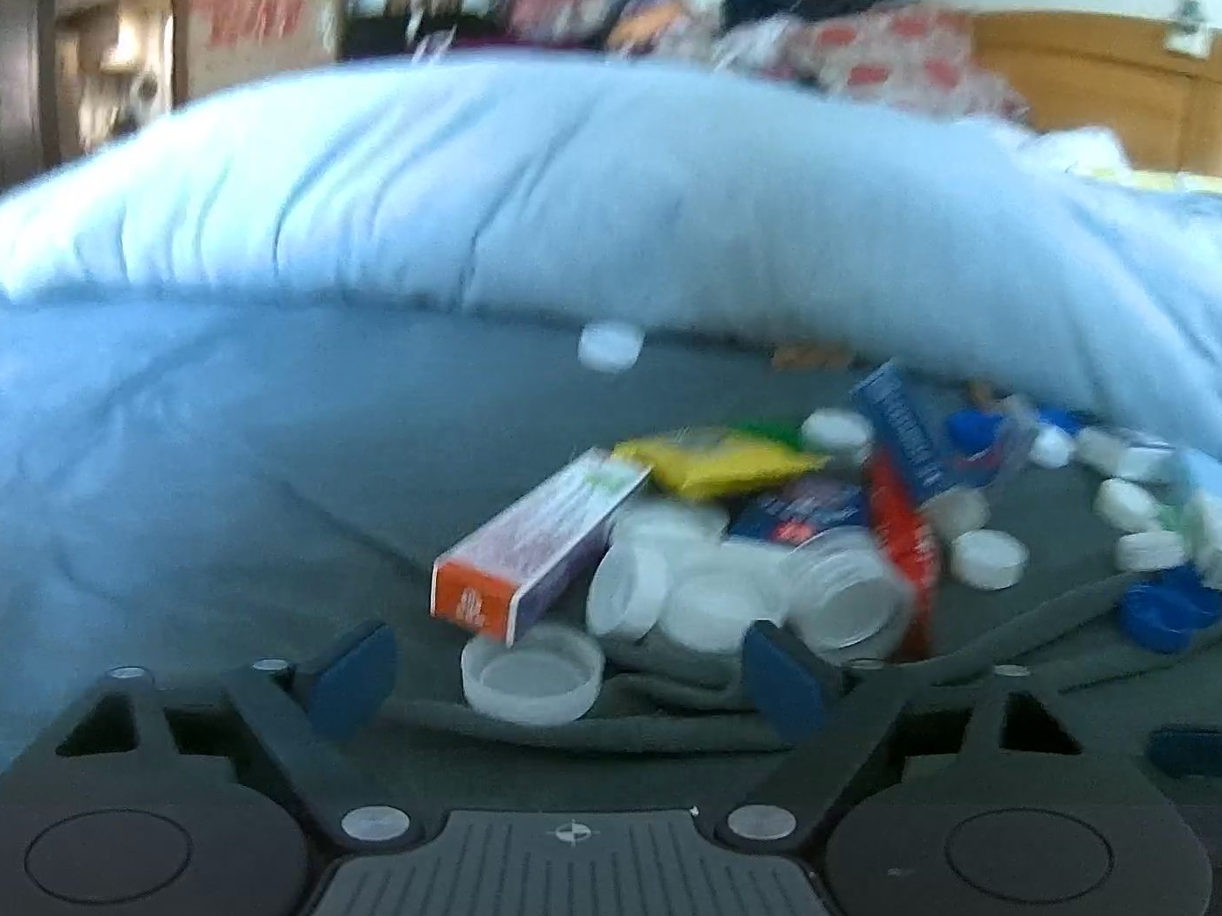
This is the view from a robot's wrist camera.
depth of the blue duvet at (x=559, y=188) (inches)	17.3
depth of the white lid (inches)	7.2
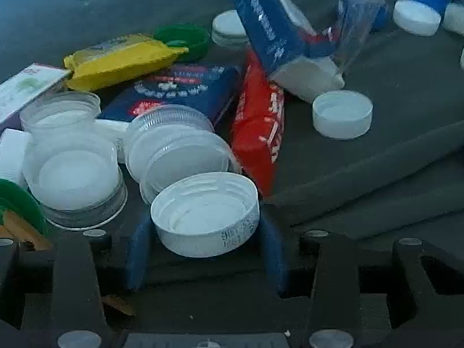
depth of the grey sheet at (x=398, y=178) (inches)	7.2
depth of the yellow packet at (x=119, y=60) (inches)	8.5
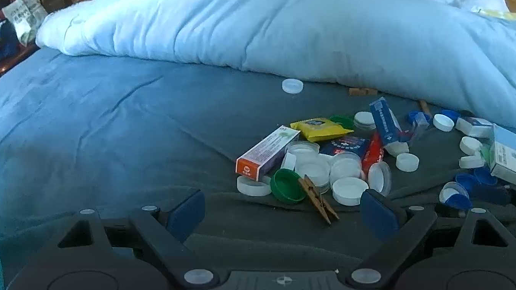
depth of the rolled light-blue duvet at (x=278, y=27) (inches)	21.9
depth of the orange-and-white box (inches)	13.1
